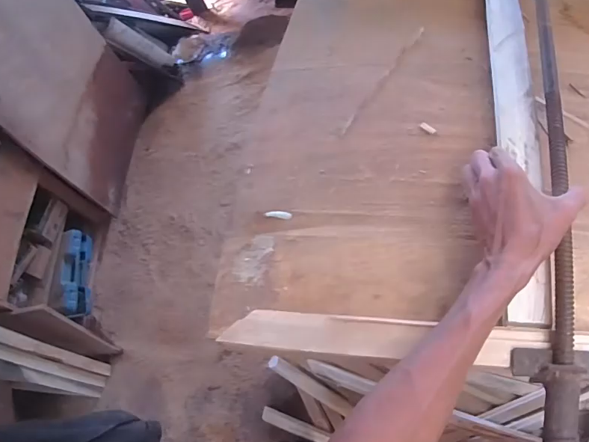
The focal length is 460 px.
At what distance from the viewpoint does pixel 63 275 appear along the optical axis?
1811 millimetres

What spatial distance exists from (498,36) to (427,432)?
534 mm

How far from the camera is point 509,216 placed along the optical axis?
1.251ft

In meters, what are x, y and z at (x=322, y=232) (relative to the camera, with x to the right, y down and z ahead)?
(0.032, 0.013, 0.528)

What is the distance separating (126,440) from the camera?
47.0cm

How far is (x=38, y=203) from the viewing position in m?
1.727

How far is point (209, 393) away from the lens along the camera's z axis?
5.338ft

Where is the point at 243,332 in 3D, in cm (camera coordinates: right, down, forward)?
(-5.3, 11.0, 45.4)

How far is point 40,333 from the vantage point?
148.8 cm

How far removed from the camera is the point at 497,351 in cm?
37.0

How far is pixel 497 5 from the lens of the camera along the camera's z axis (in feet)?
1.946

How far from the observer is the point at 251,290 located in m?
0.528

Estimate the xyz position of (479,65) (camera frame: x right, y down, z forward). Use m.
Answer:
(0.246, -0.227, 0.586)
